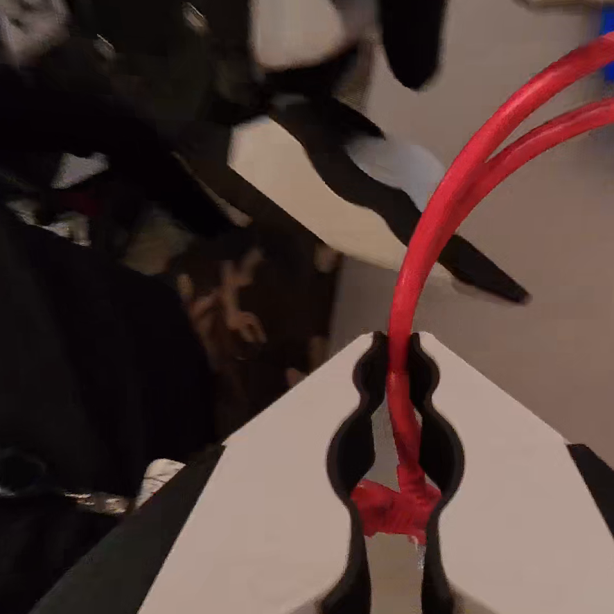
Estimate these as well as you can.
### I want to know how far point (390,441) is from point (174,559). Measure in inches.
10.1 in.

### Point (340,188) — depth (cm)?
17.4 cm.

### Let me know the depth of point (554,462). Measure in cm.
8.2 cm.

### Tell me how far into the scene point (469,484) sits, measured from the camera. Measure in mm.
81 mm.

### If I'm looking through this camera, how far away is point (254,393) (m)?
0.404 m.

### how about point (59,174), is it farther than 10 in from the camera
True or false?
True.

